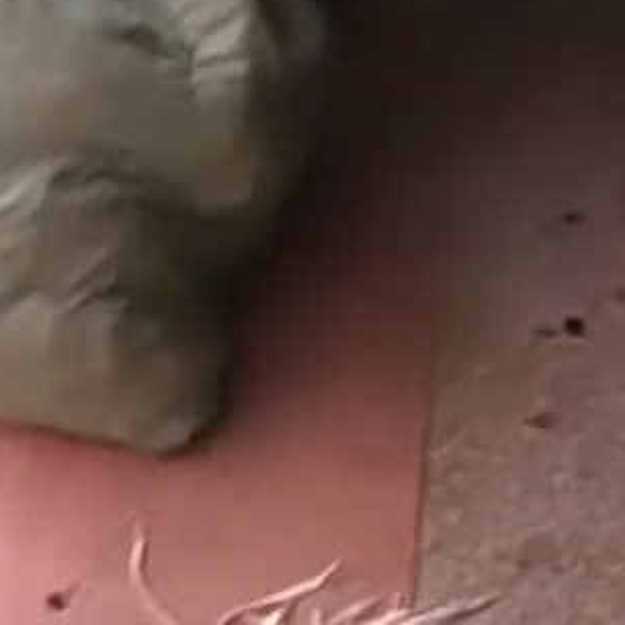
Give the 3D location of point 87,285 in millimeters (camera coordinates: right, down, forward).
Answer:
(-187, -22, 1162)

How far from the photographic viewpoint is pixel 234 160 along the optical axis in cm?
123.9

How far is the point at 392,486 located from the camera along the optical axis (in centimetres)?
129.1

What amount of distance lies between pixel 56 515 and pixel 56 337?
0.166 metres

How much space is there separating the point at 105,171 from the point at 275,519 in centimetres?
34.4

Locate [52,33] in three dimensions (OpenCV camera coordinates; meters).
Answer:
(-0.212, -0.226, 1.150)

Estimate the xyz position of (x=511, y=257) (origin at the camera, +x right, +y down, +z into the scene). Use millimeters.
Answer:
(245, -67, 1762)

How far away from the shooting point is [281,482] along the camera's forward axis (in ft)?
4.181

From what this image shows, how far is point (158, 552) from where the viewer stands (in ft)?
4.008

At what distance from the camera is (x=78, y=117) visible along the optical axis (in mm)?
1192

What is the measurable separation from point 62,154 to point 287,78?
0.669 feet

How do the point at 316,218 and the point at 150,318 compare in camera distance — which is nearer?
the point at 150,318

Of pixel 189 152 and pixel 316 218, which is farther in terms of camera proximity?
pixel 316 218

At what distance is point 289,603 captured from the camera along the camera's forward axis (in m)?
1.154

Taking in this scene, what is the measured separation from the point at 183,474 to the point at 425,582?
236mm

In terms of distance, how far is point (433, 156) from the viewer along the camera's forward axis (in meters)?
1.589

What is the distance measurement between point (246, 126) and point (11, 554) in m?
0.417

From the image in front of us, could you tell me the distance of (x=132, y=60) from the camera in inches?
46.02

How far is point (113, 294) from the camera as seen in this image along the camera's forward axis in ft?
3.844

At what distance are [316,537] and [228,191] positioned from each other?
324 millimetres
